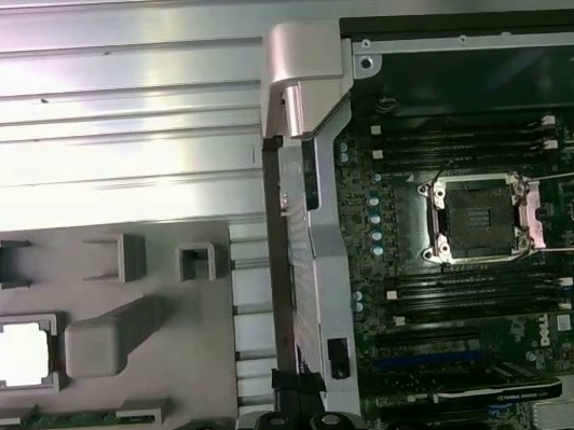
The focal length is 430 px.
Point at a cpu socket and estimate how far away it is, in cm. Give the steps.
Pixel: (474, 226)
Edge pixels: (428, 222), (518, 216)
Apparent size = √((518 − 428)² + (222 − 216)²) = 90 px
True size ≈ 7.9 cm
Distance = focal length × true size ÷ apparent size = 430 × 7.9 ÷ 90 = 37.7 cm
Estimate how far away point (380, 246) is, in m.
0.356
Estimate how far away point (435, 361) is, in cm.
34.9
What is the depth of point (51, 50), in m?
0.376
